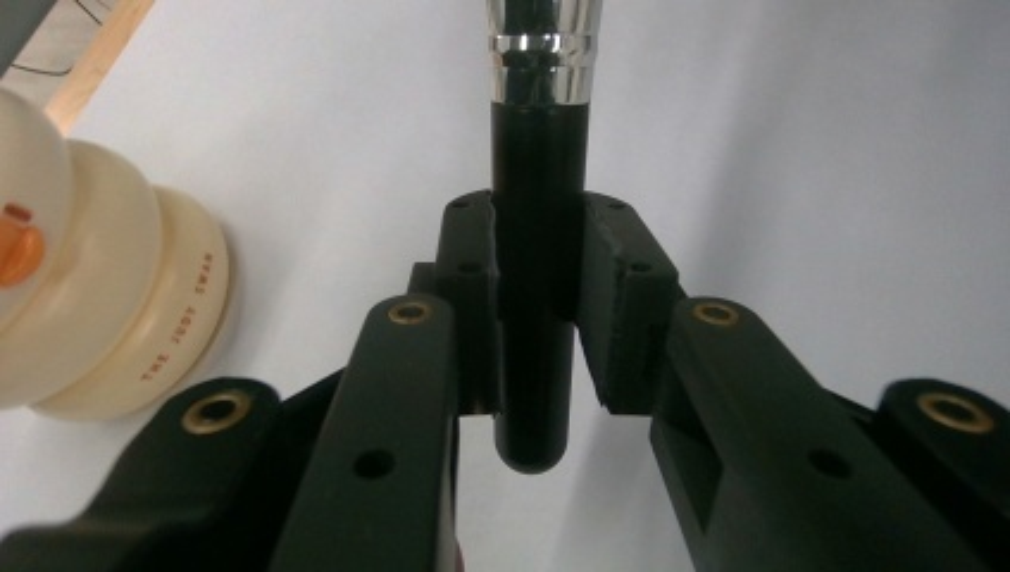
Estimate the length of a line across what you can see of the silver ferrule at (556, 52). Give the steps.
Physical size ≈ 1.9 cm
Endpoints: (491, 52), (594, 52)
Size in pixels = 594 − 491 = 103 px
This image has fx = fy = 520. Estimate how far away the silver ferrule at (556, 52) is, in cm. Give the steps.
Distance from the camera = focal length × physical size ÷ size in pixels = 520 × 1.9 ÷ 103 = 9.6 cm
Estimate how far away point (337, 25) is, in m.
0.275
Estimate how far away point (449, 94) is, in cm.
23.0
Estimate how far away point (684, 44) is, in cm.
20.0
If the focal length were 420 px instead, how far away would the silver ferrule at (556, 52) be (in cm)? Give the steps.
Distance from the camera = focal length × physical size ÷ size in pixels = 420 × 1.9 ÷ 103 = 7.7 cm
